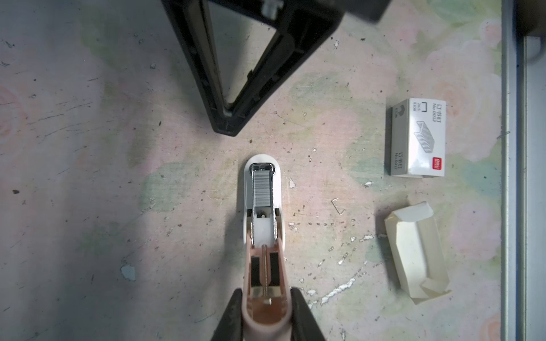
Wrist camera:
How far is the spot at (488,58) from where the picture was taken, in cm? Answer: The depth is 16.7 cm.
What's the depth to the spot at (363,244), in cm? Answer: 15.5 cm from the camera.
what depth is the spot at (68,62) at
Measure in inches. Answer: I'd estimate 5.4 in.
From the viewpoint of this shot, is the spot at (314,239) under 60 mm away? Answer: no
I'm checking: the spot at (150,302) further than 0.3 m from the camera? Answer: no
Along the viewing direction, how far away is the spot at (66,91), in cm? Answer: The camera is 13.8 cm from the spot at (66,91).
